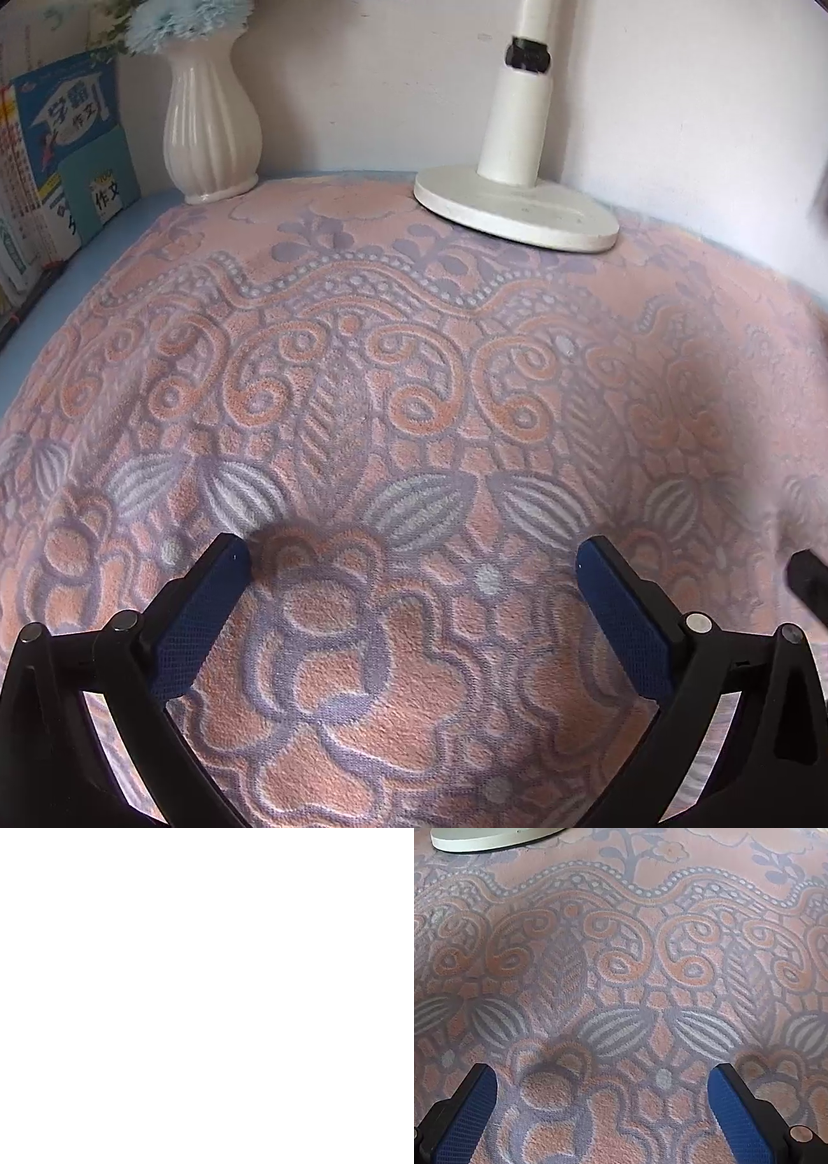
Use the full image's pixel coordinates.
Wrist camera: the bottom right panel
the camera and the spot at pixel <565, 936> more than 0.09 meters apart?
Yes

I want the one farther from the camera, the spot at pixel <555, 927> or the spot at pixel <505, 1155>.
spot at pixel <555, 927>

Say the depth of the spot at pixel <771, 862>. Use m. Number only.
0.240

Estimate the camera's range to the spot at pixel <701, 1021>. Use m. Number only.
0.149

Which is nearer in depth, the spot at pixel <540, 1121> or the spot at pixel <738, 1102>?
spot at pixel <738, 1102>

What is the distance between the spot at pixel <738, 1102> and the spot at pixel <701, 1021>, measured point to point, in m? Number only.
0.064

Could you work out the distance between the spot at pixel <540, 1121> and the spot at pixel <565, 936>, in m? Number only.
0.105

